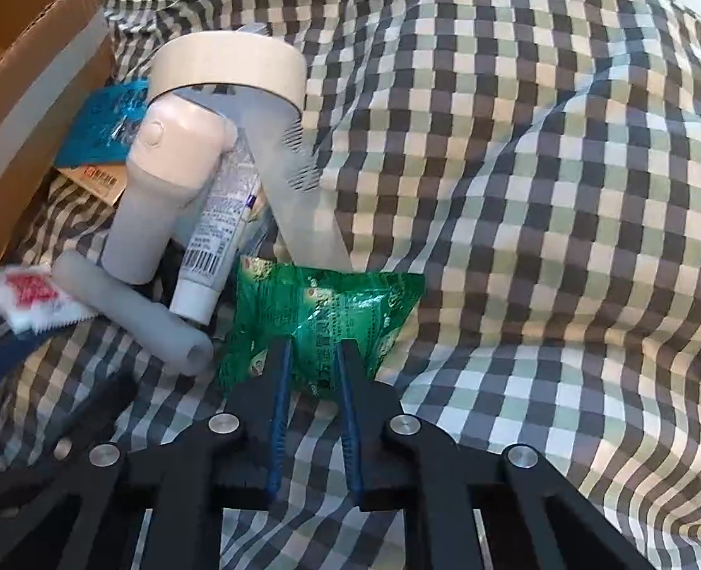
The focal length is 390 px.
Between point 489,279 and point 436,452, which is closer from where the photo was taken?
point 436,452

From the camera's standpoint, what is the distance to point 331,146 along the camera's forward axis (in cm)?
17.8

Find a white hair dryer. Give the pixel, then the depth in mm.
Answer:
(167, 179), 136 mm

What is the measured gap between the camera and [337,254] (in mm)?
177

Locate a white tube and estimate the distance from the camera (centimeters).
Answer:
[214, 236], 16.1 centimeters

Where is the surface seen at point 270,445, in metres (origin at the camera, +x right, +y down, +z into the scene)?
(-0.016, 0.034, 0.075)

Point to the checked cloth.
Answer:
(565, 204)

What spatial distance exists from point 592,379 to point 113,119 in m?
0.274

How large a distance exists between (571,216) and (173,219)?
0.527 ft

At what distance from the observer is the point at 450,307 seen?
0.149m

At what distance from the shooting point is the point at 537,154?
0.134 metres

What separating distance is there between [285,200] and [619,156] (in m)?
0.145

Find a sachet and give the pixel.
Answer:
(25, 296)

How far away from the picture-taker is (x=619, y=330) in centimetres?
12.0

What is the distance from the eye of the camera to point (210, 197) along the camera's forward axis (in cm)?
16.2

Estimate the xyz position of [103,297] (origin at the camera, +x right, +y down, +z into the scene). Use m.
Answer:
(-0.113, 0.008, 0.154)

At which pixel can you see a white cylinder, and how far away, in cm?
(129, 308), 15.3 cm

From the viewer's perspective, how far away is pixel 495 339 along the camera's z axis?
14.3cm

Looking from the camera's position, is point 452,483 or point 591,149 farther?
point 591,149

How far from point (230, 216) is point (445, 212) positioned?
0.093 metres

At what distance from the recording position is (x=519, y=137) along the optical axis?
146 millimetres

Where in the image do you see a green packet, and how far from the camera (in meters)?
[318, 312], 0.131 meters
